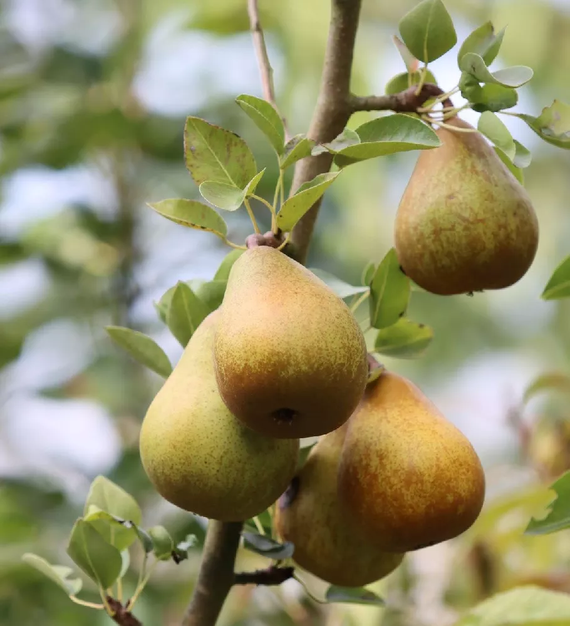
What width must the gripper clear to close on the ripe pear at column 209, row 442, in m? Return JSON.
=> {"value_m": 0.068}
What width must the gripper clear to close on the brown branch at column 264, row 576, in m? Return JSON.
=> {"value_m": 0.008}
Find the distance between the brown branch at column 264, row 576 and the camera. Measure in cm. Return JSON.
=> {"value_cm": 65.0}
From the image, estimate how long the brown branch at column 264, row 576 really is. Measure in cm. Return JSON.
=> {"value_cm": 3.1}
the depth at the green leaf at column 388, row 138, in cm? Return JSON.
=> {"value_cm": 57.2}
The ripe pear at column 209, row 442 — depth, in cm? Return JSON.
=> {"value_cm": 55.6}
